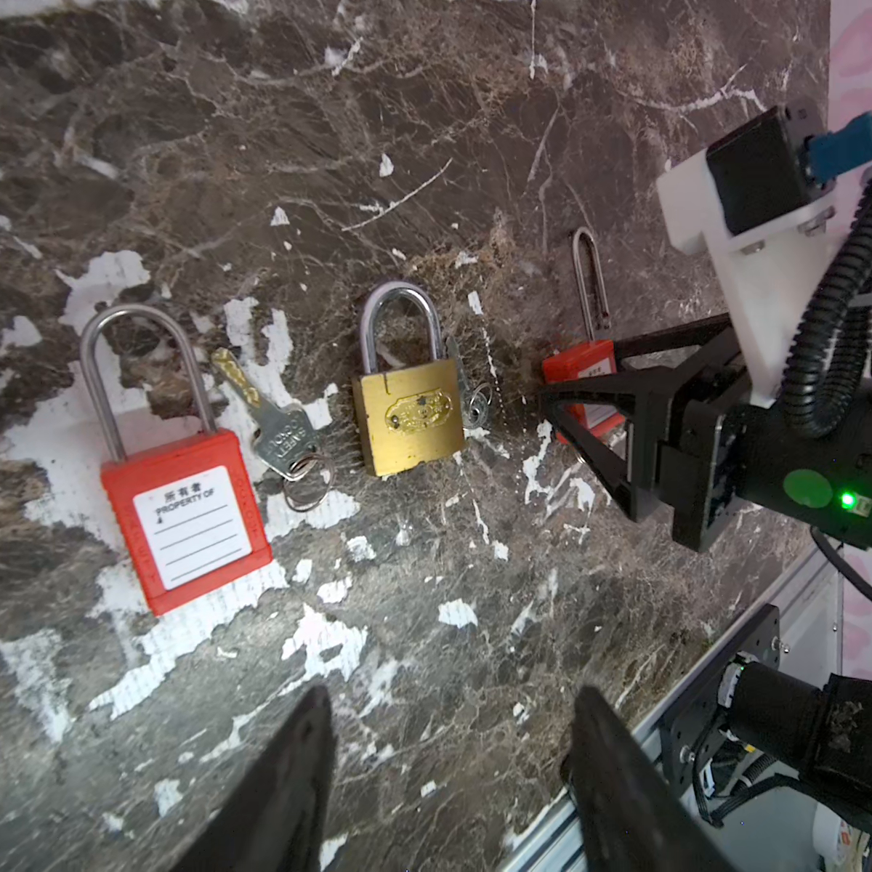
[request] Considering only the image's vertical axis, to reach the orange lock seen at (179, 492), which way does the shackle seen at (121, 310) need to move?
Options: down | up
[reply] down
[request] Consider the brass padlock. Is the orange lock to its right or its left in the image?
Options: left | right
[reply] left
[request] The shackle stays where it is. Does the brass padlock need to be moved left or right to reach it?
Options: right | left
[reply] left
